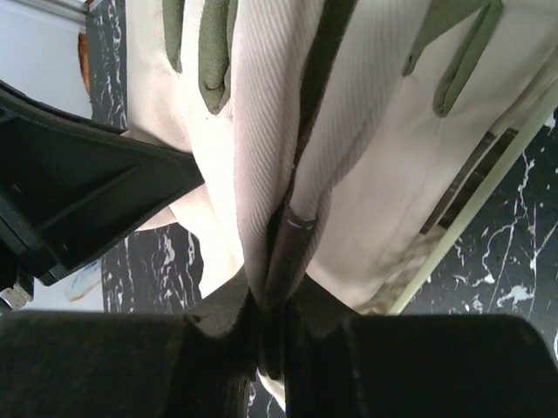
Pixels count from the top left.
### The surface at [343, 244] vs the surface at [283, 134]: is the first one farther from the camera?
Yes.

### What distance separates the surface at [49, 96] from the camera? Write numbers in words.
Twenty-four inches.

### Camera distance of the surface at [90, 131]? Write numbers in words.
Five inches.

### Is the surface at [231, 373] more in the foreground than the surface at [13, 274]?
Yes.

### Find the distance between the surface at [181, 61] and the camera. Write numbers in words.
Five inches.

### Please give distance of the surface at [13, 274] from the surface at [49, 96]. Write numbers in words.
Twenty-five inches.

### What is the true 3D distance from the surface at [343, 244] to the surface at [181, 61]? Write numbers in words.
Seven inches.

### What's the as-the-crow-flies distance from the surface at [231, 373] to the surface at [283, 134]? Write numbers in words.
Two inches.

